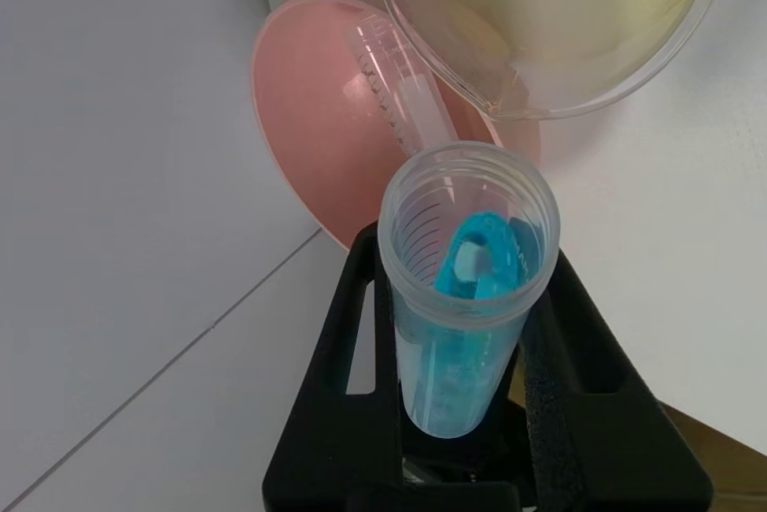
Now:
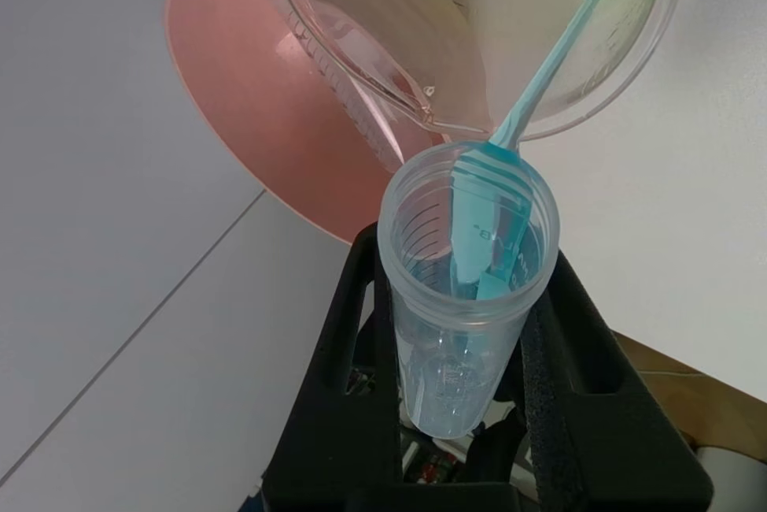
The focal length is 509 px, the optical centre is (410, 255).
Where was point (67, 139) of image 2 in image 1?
[143, 163]
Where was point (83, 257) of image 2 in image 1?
[136, 278]
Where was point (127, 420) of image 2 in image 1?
[144, 457]
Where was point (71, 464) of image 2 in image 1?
[83, 496]
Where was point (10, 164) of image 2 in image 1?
[92, 177]
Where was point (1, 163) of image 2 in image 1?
[85, 175]
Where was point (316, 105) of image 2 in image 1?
[372, 148]
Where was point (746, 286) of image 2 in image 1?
out of view
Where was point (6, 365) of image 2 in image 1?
[46, 375]
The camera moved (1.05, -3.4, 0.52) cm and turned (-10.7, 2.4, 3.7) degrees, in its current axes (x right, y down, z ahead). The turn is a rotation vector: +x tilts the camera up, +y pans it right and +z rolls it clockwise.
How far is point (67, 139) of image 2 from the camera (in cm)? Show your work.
In image 1: (143, 163)
Lens distortion: small
With the camera's turn undone = (143, 163) rotated by (10.7, -2.4, -3.7) degrees = (91, 77)
Disparity in y = 77 - 139 = -62 px
Pixels from centre = 77 - 255 = -178 px
Depth = (focal length * move down - pixels from centre * move ahead) / disparity = (509 * (-3.4) - (-178) * 0.52) / (-62) = (-1730.6 - (-92.56)) / (-62) = -1638.04 / (-62) = 26.4 cm
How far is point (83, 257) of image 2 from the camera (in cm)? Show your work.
In image 1: (136, 278)
Lens distortion: small
With the camera's turn undone = (136, 278) rotated by (10.7, -2.4, -3.7) degrees = (105, 201)
Disparity in y = 201 - 257 = -56 px
Pixels from centre = 201 - 255 = -54 px
Depth = (focal length * move down - pixels from centre * move ahead) / disparity = (509 * (-3.4) - (-54) * 0.52) / (-56) = (-1730.6 - (-28.08)) / (-56) = -1702.52 / (-56) = 30.4 cm
